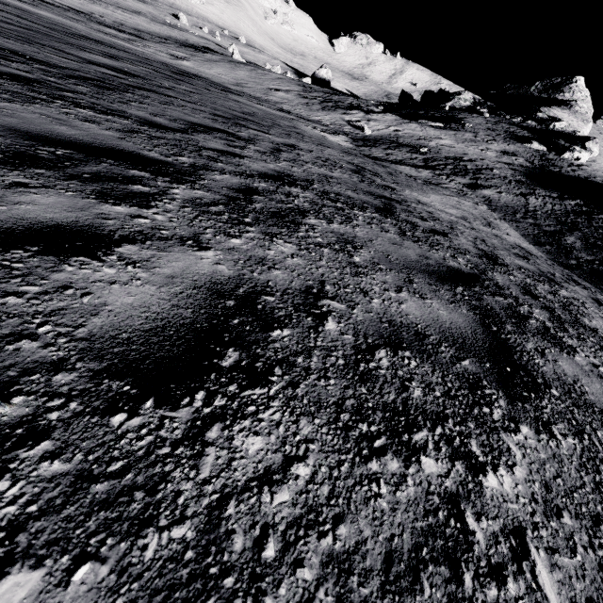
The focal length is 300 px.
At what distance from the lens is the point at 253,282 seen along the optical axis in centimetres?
195

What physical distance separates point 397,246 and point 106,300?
3393 millimetres

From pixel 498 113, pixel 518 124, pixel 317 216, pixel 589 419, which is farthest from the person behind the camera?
pixel 498 113

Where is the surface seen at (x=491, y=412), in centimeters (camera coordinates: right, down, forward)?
(105, 61, 167)

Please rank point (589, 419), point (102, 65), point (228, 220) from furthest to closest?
point (102, 65) → point (228, 220) → point (589, 419)

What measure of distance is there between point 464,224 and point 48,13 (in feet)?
95.3

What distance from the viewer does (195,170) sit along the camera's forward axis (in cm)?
360

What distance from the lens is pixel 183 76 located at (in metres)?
14.6

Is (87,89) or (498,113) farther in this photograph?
(498,113)

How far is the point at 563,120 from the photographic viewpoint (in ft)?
141

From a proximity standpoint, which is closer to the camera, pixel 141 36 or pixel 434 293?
pixel 434 293

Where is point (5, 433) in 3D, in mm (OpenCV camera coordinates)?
(-820, 366, 834)

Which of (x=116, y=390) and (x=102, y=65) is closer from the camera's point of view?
(x=116, y=390)

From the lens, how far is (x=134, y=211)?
2.19 m

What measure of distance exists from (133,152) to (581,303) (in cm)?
739

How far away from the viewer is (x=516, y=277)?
16.3 ft

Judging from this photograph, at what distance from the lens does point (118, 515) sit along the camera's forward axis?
0.77m

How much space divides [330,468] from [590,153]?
4896 cm

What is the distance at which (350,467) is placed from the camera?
1.11 metres

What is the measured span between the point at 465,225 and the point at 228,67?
29.9 meters

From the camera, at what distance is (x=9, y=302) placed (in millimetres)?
1188

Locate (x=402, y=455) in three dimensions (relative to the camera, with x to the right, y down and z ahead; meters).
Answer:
(0.41, 0.63, 1.23)

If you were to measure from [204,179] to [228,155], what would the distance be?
1.81 metres
